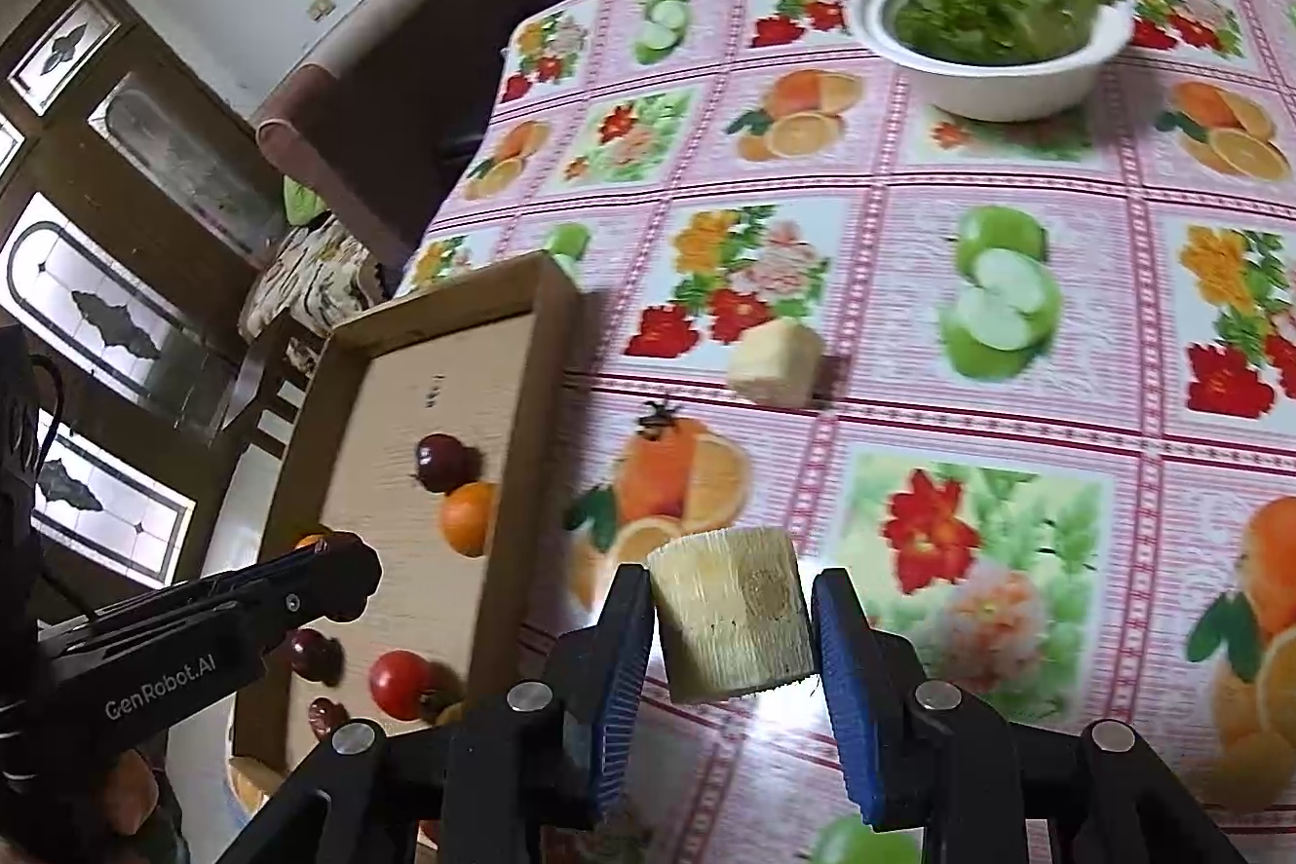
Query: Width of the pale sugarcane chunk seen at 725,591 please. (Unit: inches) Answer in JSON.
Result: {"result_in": 1.1}
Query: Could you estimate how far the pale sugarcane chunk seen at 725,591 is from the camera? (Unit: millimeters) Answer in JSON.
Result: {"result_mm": 109}
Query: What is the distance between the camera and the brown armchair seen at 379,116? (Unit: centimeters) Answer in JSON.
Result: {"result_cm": 106.2}
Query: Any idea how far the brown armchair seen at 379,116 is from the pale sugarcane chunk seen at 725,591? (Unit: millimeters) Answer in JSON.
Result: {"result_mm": 1445}
